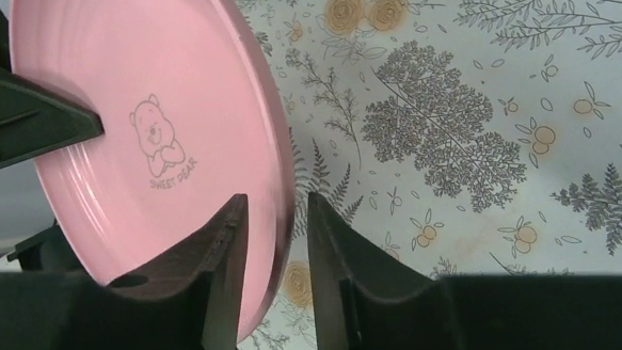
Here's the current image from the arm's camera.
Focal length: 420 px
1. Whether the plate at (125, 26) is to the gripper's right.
no
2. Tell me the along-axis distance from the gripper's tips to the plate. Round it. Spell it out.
nine centimetres
